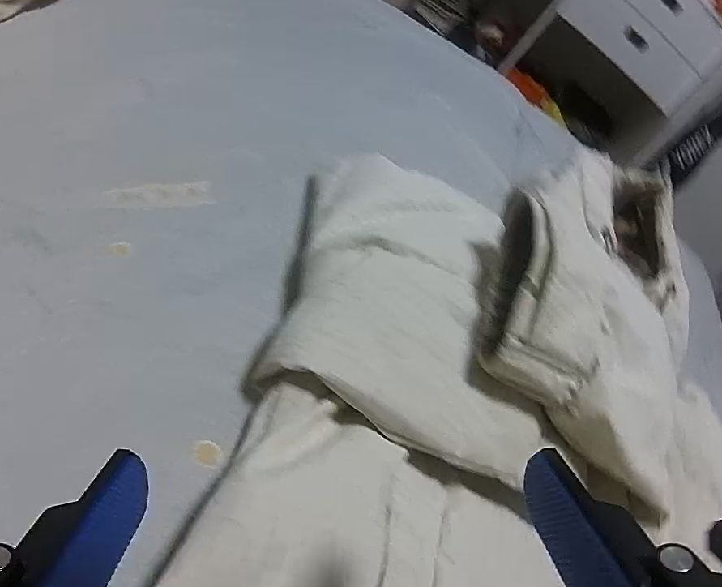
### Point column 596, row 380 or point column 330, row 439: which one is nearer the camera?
I'd say point column 330, row 439.

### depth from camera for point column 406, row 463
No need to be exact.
Estimated at 22 cm.

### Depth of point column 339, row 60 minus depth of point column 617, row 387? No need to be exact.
Just about 34 cm.

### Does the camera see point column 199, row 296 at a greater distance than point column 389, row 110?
No.

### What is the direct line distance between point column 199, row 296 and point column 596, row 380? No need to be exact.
21 cm or so.

